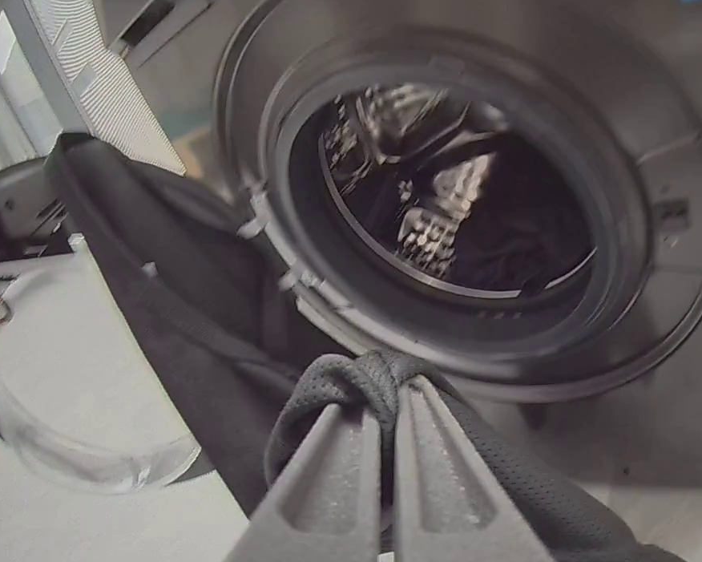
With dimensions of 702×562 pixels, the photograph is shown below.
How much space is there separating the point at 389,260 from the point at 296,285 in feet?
0.382

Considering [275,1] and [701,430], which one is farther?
[701,430]

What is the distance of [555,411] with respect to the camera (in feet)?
1.428

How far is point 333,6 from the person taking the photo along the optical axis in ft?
0.766

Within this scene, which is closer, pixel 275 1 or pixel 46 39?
pixel 275 1

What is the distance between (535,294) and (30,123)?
3.924 metres

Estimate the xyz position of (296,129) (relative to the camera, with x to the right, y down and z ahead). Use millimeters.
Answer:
(-48, -125, 332)

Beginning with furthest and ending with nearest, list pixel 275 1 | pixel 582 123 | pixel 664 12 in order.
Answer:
pixel 275 1 > pixel 582 123 > pixel 664 12

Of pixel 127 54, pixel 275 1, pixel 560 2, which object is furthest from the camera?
pixel 127 54

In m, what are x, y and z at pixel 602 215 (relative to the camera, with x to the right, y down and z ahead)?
(0.165, -0.035, 0.245)

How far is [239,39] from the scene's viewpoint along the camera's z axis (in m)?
0.292

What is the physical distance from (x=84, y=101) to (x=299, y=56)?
2538mm

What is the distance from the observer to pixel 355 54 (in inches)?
10.10

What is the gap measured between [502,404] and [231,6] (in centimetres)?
49.2

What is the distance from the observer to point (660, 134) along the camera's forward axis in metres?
0.189

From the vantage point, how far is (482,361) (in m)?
0.439

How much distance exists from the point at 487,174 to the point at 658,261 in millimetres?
379

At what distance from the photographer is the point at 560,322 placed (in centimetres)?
35.2

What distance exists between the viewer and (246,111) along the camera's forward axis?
0.356 metres

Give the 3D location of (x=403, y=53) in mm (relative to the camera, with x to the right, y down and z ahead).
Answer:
(33, -144, 237)

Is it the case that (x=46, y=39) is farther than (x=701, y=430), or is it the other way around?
(x=46, y=39)

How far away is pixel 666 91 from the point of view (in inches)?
6.61

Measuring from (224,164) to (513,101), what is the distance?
316 millimetres
